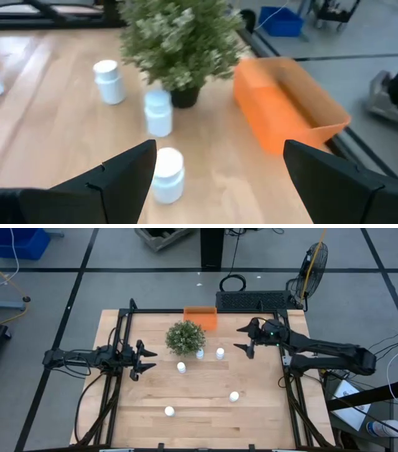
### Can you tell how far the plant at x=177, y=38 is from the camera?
0.228 m

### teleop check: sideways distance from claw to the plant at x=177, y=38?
left: 0.036 m

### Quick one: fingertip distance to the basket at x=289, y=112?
0.326 m

